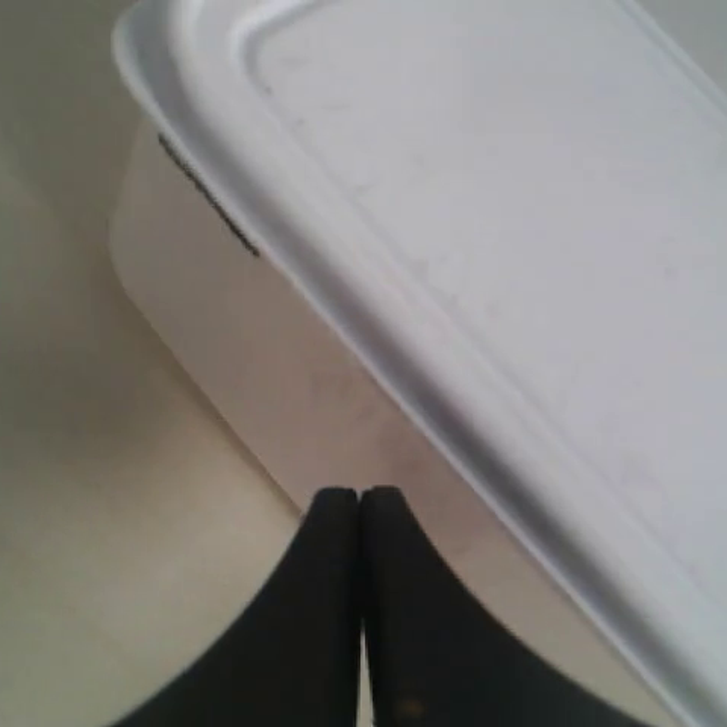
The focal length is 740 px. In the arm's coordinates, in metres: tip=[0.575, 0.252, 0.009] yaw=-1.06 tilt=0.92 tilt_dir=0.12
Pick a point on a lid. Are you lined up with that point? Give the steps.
Lid: at (556, 243)
Where the gripper would land if it went straight down: (253, 584)
Error right in the picture ≈ 0.034 m
Error up in the picture ≈ 0.058 m
Picture right, in the arm's axes = (cos(yaw), sin(yaw)) = (cos(-1.06), sin(-1.06)) = (0.489, -0.872)
Picture up, in the arm's axes = (-sin(yaw), cos(yaw)) = (0.872, 0.489)
Move = error right * picture right + error up * picture up = 0.034 * (0.489, -0.872) + 0.058 * (0.872, 0.489) = (0.067, -0.001) m
Goal = tip + move = (0.575, 0.252) + (0.067, -0.001) = (0.642, 0.251) m
Distance to move = sqrt(0.067^2 + (-0.001)^2) = 0.067 m
Lined up (within 0.02 m)? 0.067 >= 0.02, so no
